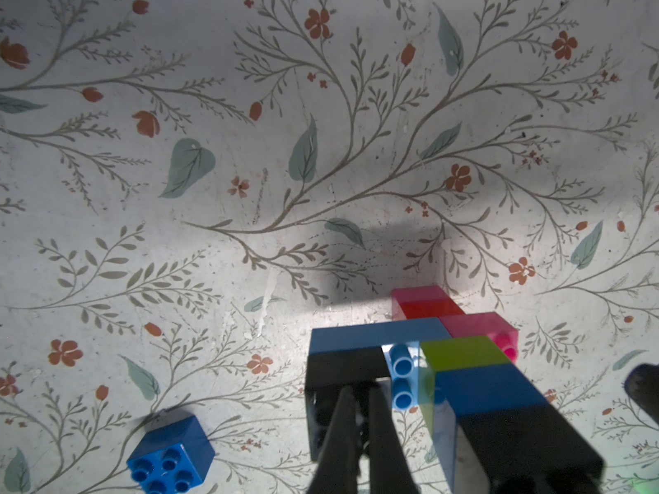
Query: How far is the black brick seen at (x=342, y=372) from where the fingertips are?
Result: The gap is 1.4 cm.
